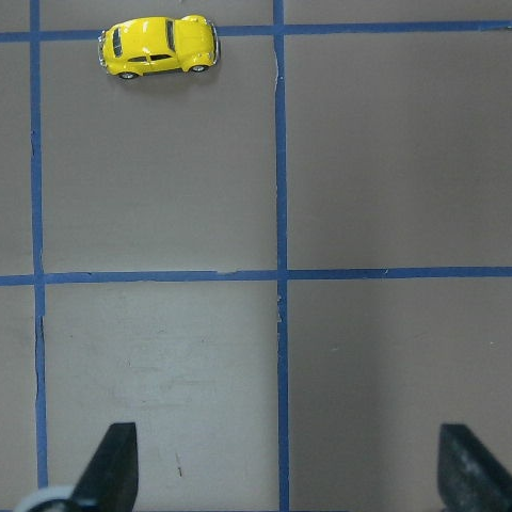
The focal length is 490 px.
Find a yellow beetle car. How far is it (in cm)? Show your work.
Position in the image: (140, 47)
Edges: (99, 51), (218, 40)
Size in pixels = sqrt((218 - 99)^2 + (51 - 40)^2) = 120 px
Physical size ≈ 11.3 cm
Distance = focal length * physical size / size in pixels = 490 * 11.3 / 120 = 46.1 cm
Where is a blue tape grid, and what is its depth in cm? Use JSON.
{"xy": [37, 280], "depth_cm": 49.2}
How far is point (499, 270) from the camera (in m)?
0.482
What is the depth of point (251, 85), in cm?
48.5
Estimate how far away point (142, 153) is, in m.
0.488
